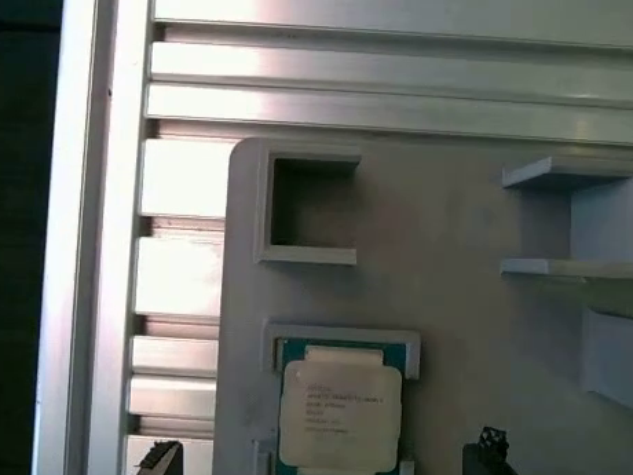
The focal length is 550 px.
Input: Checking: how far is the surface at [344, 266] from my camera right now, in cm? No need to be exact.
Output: Approximately 21 cm.
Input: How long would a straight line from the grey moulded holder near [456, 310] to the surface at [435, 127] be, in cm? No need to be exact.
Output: Approximately 7 cm.
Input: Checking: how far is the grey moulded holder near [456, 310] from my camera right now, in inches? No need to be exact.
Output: Approximately 8 in.
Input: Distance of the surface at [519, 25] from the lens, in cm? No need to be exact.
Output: Approximately 23 cm.
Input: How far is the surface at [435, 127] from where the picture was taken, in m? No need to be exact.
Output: Approximately 0.22 m.
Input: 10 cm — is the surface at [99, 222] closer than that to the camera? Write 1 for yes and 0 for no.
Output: 0
